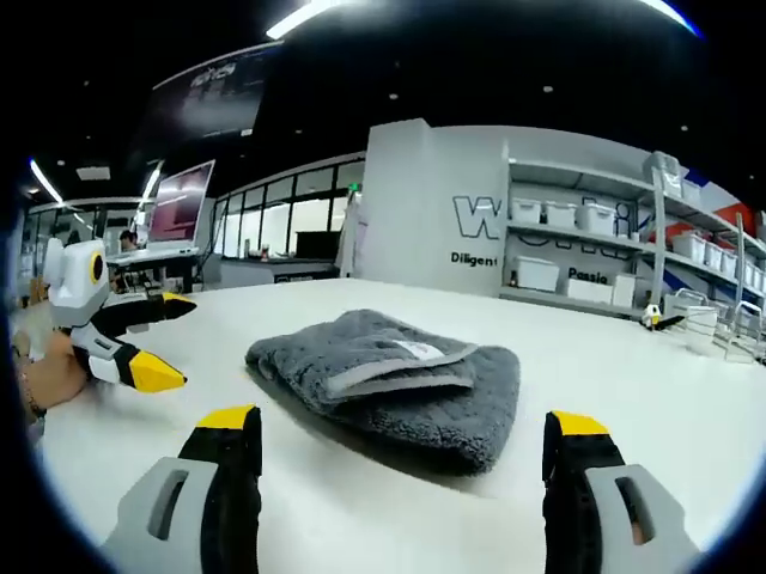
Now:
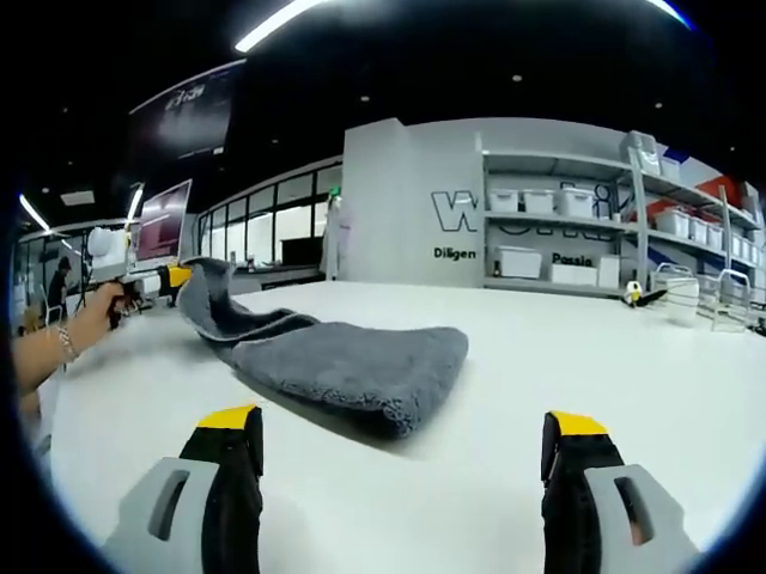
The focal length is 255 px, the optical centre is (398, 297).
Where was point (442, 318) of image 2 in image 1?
[473, 331]
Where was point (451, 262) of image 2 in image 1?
[468, 268]
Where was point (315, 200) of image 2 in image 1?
[334, 194]
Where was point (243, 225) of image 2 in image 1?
[259, 213]
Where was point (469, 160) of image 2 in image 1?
[494, 167]
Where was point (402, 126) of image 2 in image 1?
[429, 127]
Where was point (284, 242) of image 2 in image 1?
[299, 233]
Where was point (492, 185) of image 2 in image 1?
[515, 195]
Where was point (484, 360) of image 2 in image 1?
[528, 383]
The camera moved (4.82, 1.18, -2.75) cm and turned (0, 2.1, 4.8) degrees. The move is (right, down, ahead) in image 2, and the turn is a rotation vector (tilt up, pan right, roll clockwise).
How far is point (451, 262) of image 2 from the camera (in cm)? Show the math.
In image 1: (468, 268)
Lens distortion: small
With the camera's turn undone = (468, 268) rotated by (0, -2.1, -4.8) degrees = (455, 263)
Shift in x = 455 - 451 = 4 px, too small to triangulate
Estimated depth ≈ 267.2 cm
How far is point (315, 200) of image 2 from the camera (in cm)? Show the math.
In image 1: (334, 194)
Lens distortion: too large to triangulate
Estimated depth ≈ 392.2 cm
